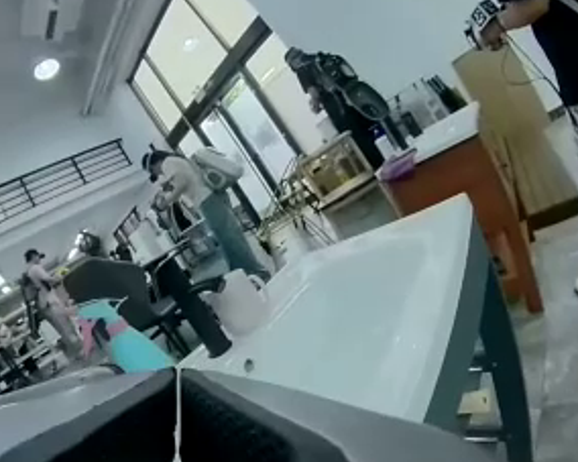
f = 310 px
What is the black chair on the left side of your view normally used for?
It is normally used for sitting on.
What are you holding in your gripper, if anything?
Nothing visible
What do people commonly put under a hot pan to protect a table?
A trivet
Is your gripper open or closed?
My gripper looks closed, with only a thin gap between its jaws.
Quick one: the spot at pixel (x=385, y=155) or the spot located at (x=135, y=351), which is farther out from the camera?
the spot at pixel (x=385, y=155)
